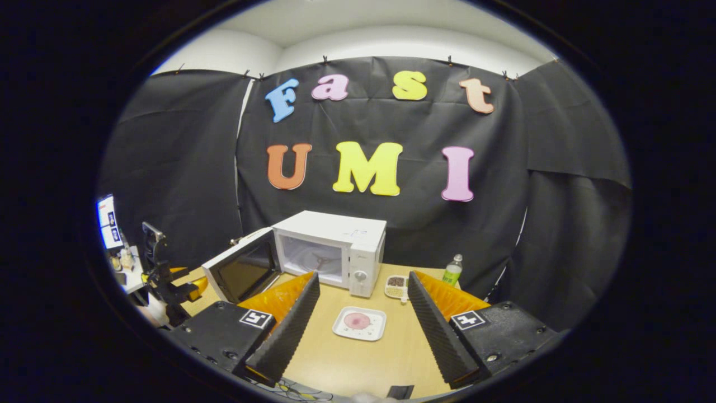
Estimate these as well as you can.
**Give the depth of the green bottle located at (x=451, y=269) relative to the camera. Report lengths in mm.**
538mm from the camera.

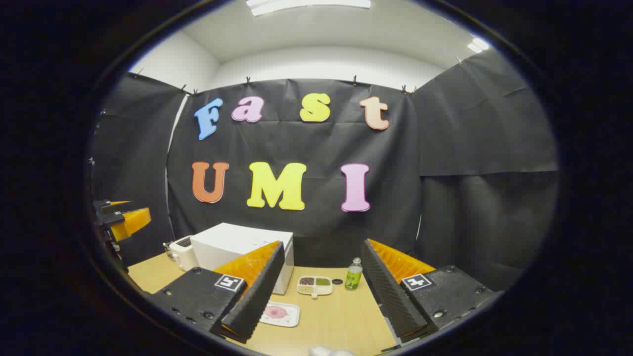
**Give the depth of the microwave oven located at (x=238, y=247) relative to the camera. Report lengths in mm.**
504mm from the camera.

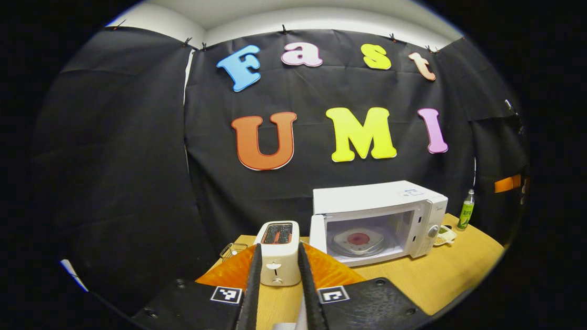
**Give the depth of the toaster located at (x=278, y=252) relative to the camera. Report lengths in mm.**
329mm from the camera.

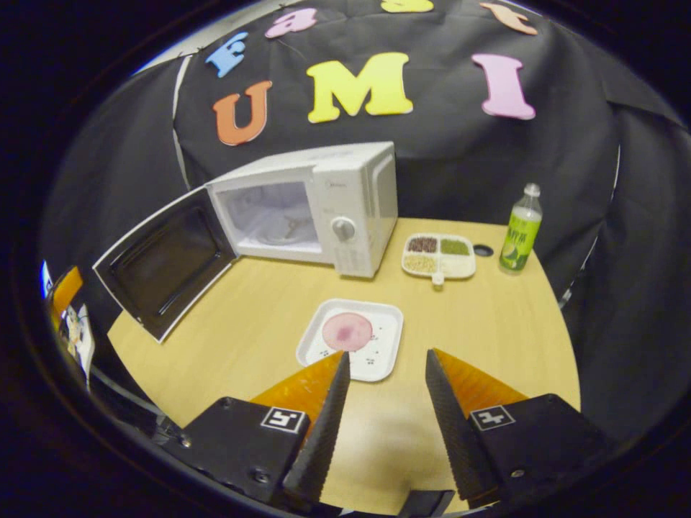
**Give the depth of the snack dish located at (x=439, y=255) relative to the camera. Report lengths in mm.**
467mm from the camera.

